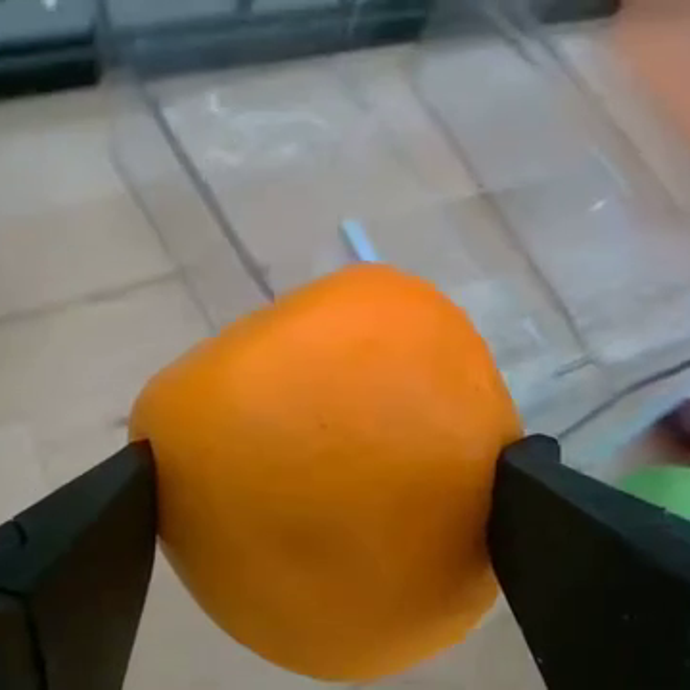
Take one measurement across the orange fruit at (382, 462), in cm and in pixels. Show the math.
Actual size ≈ 6.1 cm
Opposite edges: (172, 568), (510, 399)
Size in pixels = √((510 − 172)² + (568 − 399)²) = 378 px
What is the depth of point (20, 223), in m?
0.29
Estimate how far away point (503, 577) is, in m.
0.09
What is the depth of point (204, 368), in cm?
9.9
